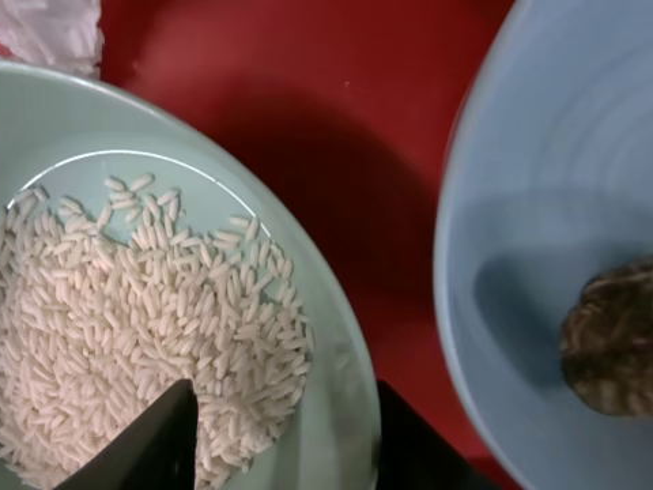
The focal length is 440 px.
i need the depth for the spot at pixel (252, 90)
Give it in centimetres.
Answer:
10.1 centimetres
What's the depth of the spot at pixel (630, 304) in this frame? Give it in centimetres.
Answer:
8.6 centimetres
The spot at pixel (604, 429) is less than 5 centimetres from camera, true?
Answer:
nope
Find the depth of the spot at pixel (222, 21). Give it in centimetres.
Answer:
9.6 centimetres
Along the viewing direction, how far away is the spot at pixel (616, 206)? Give it in centimetres.
Answer:
10.6 centimetres
I want to know how far the spot at pixel (299, 409) is from the camera. Give it in centimetres.
Answer:
11.1 centimetres
Estimate the distance that separates the spot at pixel (616, 206) and the spot at pixel (299, 409). Give it in centimetres.
Answer:
8.8 centimetres
